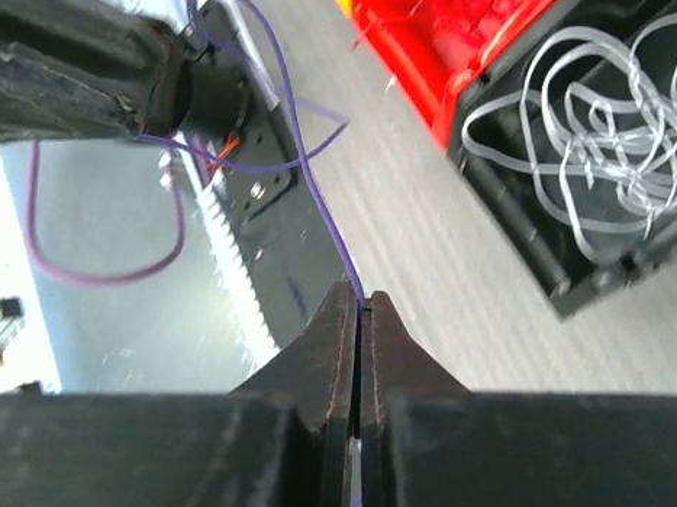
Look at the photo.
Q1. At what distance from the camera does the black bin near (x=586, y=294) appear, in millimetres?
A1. The black bin near (x=586, y=294) is at a depth of 261 millimetres.

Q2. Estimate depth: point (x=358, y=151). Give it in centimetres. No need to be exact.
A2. In this image, the depth of point (x=358, y=151) is roughly 42 centimetres.

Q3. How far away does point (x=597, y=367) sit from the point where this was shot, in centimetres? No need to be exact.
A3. The range from the camera to point (x=597, y=367) is 32 centimetres.

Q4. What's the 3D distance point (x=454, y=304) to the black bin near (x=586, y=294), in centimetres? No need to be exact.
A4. Measured point to point, point (x=454, y=304) and the black bin near (x=586, y=294) are 12 centimetres apart.

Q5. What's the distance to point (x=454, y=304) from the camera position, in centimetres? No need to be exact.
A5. The camera sees point (x=454, y=304) at a depth of 38 centimetres.

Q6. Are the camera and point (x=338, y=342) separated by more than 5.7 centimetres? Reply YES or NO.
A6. YES

